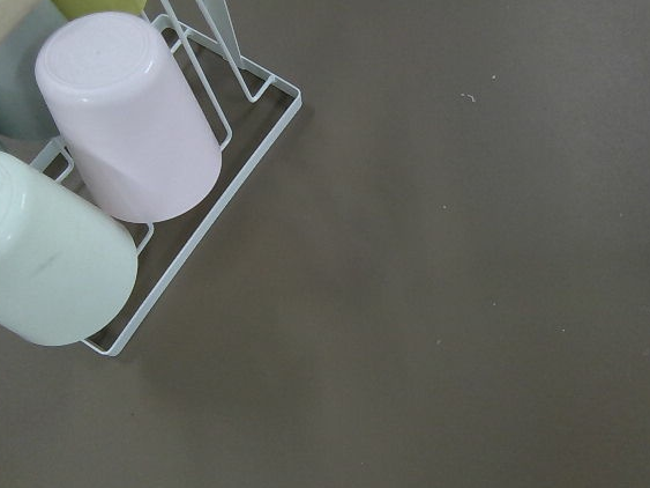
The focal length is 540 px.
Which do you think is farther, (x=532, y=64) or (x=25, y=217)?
(x=532, y=64)

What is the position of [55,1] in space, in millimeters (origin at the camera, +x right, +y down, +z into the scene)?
(-141, -126, 284)

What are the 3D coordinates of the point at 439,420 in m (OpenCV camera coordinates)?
(0.072, 0.111, 0.335)

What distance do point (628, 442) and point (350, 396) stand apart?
0.176 m

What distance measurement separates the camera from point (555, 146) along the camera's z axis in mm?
391

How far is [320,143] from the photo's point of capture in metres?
0.394

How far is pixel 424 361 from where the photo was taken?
346 millimetres

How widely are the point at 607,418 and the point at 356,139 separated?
0.822 ft

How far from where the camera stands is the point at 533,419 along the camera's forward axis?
33.5cm

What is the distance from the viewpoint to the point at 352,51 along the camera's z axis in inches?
16.41

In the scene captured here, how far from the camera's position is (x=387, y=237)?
0.372m

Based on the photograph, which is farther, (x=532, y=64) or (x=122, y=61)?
(x=532, y=64)

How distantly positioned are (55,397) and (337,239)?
0.207m

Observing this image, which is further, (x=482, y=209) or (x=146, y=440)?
(x=482, y=209)

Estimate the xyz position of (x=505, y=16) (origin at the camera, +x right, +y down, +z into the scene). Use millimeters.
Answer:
(143, -180, 426)

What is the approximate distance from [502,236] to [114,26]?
0.269 meters

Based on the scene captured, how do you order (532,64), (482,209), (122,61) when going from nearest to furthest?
1. (122,61)
2. (482,209)
3. (532,64)

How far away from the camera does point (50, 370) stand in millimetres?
347

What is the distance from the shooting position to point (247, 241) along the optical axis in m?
0.372

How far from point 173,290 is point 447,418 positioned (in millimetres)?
196

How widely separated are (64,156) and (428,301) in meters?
0.278

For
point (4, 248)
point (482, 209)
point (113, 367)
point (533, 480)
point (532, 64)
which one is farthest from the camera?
point (532, 64)

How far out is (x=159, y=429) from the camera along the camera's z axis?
0.335 meters
